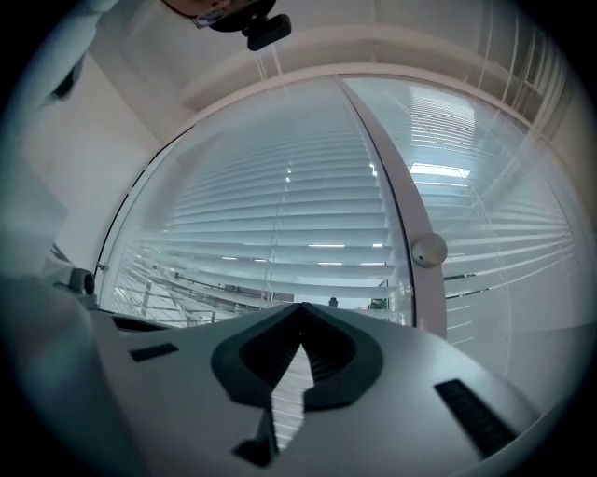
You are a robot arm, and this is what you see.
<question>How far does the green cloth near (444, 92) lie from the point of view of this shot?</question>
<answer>can't see any green cloth</answer>
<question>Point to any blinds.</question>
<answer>(299, 205)</answer>
